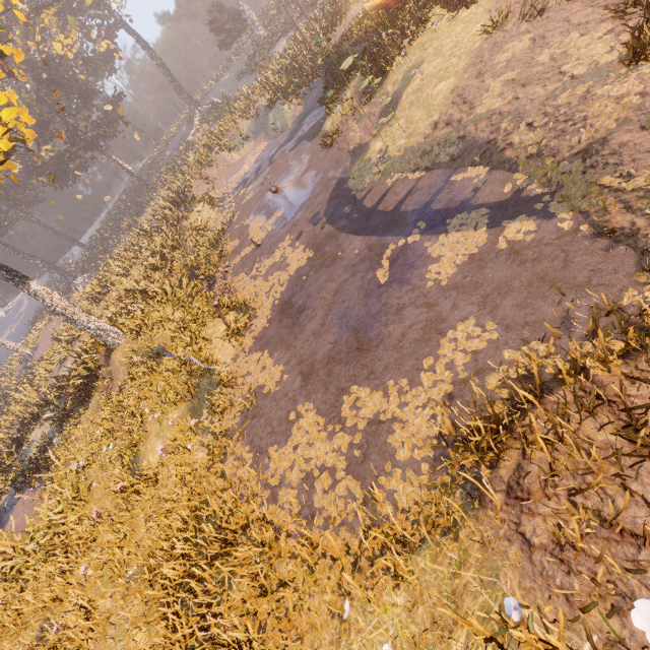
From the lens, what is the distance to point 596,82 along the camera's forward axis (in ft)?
17.4

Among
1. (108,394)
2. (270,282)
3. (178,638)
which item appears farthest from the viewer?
(108,394)

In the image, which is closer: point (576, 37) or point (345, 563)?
point (345, 563)

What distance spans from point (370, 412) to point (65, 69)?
2219 inches

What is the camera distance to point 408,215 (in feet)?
24.8

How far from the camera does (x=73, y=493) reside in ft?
30.7

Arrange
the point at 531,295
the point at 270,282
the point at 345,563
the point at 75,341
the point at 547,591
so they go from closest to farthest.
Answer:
1. the point at 547,591
2. the point at 345,563
3. the point at 531,295
4. the point at 270,282
5. the point at 75,341

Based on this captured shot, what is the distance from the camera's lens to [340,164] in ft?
39.7

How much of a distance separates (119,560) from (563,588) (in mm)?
7602

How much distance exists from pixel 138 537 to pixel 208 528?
2466 millimetres

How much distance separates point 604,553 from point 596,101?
623 centimetres

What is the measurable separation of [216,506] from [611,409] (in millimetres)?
6461

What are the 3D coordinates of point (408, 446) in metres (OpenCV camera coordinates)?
(1.18, 1.71, 4.58)

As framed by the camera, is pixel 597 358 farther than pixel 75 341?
No

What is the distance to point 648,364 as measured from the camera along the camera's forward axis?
3211 millimetres

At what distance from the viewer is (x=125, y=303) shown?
16.8m

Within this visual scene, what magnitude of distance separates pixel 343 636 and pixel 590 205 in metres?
6.29

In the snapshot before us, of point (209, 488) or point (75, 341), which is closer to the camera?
point (209, 488)

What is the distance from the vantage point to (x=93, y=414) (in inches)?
517

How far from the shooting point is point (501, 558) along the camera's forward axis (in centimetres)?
290

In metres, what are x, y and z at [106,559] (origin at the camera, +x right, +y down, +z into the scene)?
(-4.65, 4.97, 6.90)

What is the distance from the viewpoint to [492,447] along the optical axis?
12.4 feet

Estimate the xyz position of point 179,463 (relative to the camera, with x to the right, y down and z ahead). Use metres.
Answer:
(-3.47, 3.30, 7.73)
